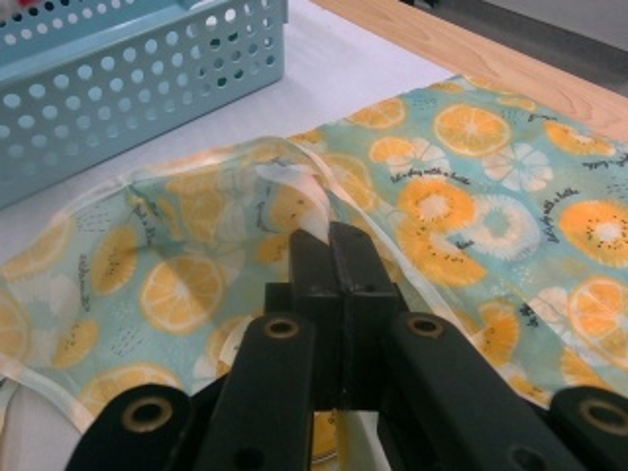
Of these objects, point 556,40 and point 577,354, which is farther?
point 556,40

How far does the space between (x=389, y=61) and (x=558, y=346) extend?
0.266 meters

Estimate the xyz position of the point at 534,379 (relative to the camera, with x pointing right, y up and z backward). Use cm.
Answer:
(9.8, -6.4, -19.5)

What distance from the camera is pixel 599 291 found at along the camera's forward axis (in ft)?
0.759

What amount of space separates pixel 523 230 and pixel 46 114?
0.298 meters

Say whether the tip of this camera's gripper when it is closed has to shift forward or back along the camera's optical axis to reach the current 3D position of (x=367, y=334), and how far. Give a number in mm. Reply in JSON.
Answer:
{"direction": "back", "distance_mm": 31}

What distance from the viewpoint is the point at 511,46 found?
1.528m

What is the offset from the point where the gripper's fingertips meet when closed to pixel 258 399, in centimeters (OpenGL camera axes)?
(-0.9, -1.5, 5.6)

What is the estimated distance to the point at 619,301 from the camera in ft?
0.749

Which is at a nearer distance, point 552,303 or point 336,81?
point 552,303

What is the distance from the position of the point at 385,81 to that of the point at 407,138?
3.10 inches

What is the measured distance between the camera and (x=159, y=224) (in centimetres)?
23.3

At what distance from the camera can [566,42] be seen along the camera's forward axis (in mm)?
1460

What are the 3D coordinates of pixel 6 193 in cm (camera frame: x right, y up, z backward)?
(-20.6, 2.8, -27.2)

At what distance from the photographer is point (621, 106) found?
357 millimetres

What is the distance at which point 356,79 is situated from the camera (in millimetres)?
356

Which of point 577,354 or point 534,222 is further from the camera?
point 534,222

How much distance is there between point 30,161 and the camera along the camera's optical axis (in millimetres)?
268

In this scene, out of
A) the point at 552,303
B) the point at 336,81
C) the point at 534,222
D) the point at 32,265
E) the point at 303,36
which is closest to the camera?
the point at 32,265

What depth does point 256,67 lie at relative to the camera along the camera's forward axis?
0.333 meters

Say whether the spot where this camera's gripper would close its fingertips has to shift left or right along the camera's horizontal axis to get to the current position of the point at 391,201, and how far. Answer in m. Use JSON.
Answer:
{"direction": "right", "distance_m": 0.047}

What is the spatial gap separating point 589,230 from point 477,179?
68 millimetres

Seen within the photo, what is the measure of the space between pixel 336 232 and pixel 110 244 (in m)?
0.159

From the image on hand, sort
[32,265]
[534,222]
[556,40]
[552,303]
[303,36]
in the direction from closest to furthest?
1. [32,265]
2. [552,303]
3. [534,222]
4. [303,36]
5. [556,40]

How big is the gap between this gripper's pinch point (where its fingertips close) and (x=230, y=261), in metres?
0.134

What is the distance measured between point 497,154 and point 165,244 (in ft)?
0.730

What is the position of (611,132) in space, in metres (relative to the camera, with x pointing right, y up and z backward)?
(0.226, 0.079, -0.338)
